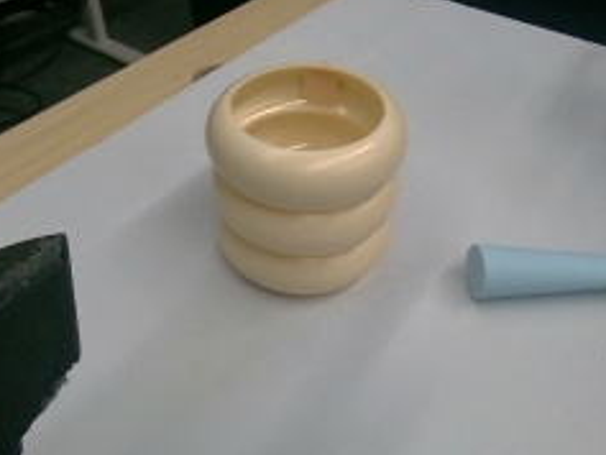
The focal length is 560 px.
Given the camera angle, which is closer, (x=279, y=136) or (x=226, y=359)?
(x=226, y=359)

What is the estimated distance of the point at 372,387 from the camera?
282 mm

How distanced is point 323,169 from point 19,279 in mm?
192

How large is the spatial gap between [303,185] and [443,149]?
199 millimetres

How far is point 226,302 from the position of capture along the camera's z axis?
31.5cm

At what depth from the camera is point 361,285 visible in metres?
0.327

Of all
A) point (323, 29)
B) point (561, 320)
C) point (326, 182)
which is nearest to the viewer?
point (326, 182)

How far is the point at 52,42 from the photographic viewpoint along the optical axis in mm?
1893

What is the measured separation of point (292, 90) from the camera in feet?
1.044

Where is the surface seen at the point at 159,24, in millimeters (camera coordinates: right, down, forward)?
(-527, -748, 2019)

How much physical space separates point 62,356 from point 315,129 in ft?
0.871

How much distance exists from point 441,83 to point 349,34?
114 mm

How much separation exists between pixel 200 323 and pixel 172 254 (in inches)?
2.17

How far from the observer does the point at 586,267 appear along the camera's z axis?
0.315 metres

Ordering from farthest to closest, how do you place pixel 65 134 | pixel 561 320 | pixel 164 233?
pixel 65 134, pixel 164 233, pixel 561 320

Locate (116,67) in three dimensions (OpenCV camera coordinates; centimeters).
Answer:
(-61.0, -52.2, 179.4)

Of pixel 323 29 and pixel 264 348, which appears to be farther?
pixel 323 29

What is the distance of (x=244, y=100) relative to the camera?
0.305 meters

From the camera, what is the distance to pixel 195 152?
16.08 inches

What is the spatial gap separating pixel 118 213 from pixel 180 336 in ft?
0.351

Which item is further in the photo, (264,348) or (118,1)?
(118,1)

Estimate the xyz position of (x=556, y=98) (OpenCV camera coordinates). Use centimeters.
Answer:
(21.6, -11.0, 47.3)

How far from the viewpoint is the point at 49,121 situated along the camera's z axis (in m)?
0.466
